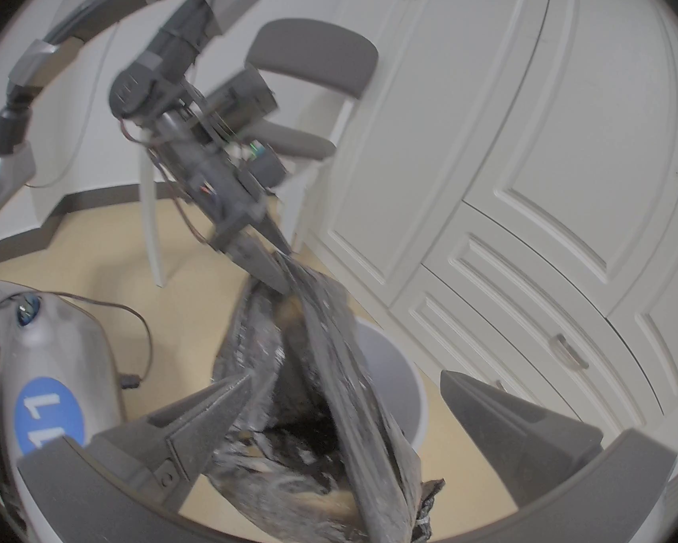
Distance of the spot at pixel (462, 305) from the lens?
44.1 cm.
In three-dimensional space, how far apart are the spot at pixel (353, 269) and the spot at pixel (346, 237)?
Around 11.3 cm.
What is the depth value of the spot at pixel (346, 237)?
That's 69.2 cm.
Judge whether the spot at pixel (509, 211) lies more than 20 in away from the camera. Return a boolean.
false
